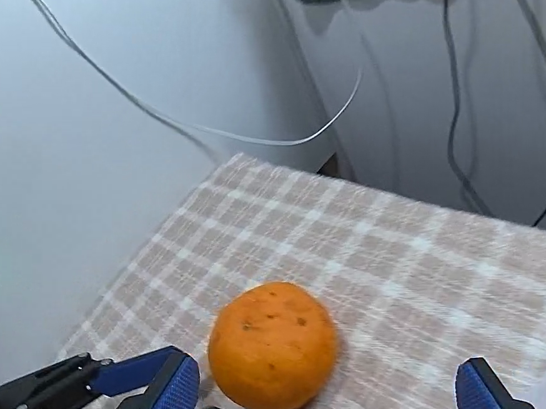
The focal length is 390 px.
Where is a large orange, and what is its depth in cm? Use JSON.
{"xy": [275, 341], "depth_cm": 18.6}
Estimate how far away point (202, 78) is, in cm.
37.6
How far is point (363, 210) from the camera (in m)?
0.294
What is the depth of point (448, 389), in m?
0.190
